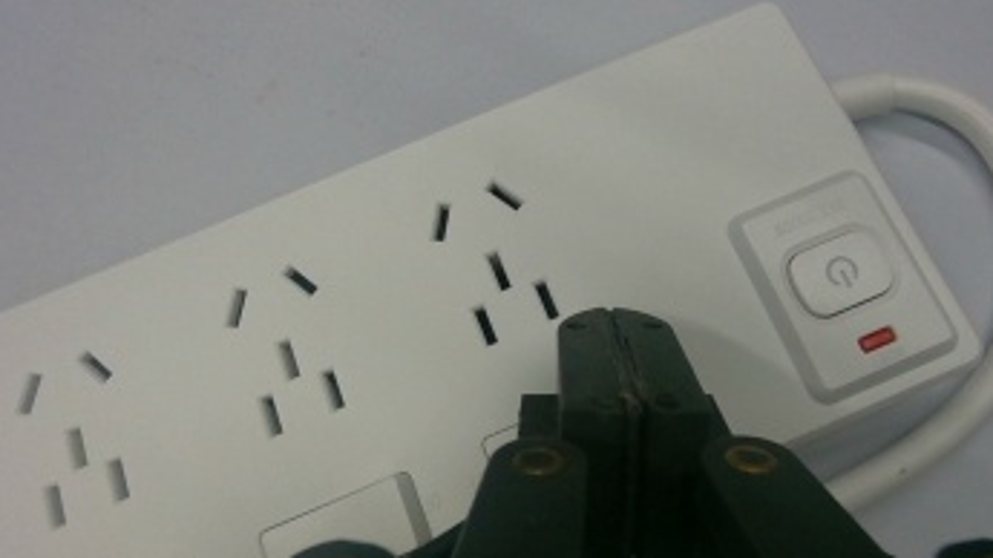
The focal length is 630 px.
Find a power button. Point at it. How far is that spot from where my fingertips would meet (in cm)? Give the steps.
Where the fingertips would meet: pixel (604, 360), depth ≈ 11.2 cm
Power button: pixel (841, 274), depth ≈ 11.4 cm
Forward = object depth − fingertip depth = 11.4 − 11.2 = 0.2 cm
Right of the fingertips ≈ 4.4 cm
Down from the fingertips ≈ -1.6 cm
Straight-line distance = √(forward² + right² + down²) = √(0.2² + 4.4² + (-1.6)²) = 4.7 cm
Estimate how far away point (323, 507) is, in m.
0.113
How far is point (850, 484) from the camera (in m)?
0.123
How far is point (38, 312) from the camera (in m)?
0.128
